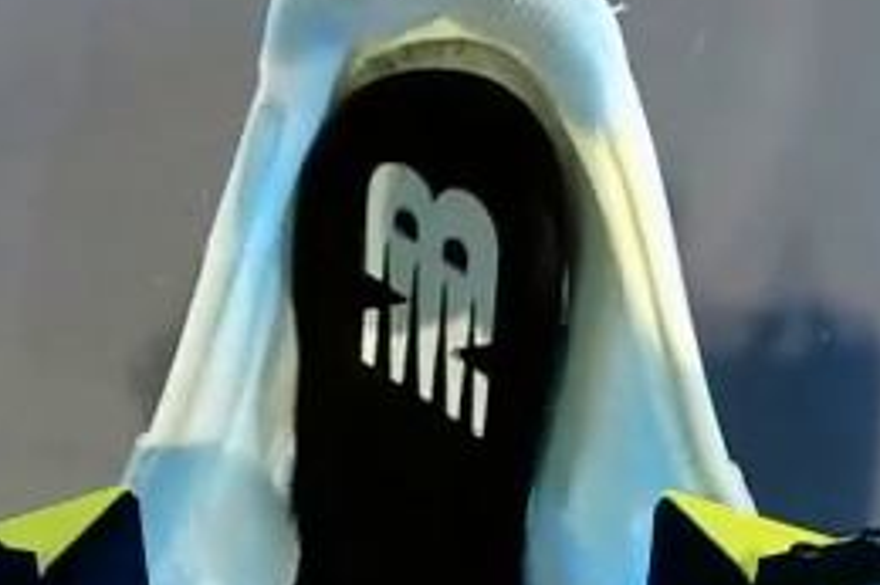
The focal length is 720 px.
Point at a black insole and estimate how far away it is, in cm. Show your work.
Position in the image: (431, 218)
Edge pixels: (299, 436), (546, 436)
Size in the image = 546 - 299 = 247 px
Actual size ≈ 5.6 cm
Distance = focal length * actual size / size in the image = 720 * 5.6 / 247 = 16.3 cm
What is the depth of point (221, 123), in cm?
20.2
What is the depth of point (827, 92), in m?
0.191
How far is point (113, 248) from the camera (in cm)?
20.2
